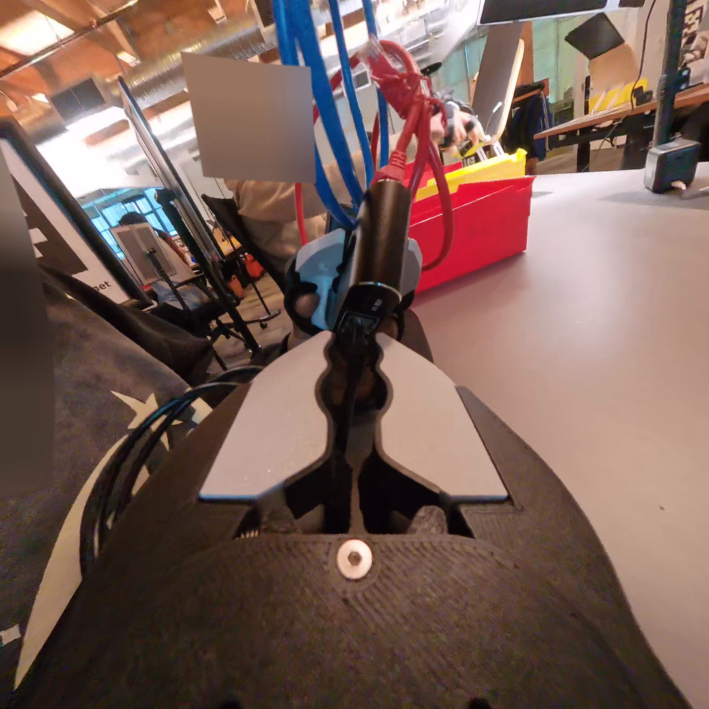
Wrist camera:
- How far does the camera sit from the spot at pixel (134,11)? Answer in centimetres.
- About 332.0 cm
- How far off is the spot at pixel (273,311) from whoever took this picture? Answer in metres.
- About 3.319 m
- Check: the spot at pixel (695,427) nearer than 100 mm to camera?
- No
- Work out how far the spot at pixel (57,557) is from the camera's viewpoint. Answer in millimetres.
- About 151 mm
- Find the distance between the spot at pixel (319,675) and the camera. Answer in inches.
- About 1.5 in
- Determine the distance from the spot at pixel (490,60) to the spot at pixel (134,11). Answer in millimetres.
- About 4701 mm
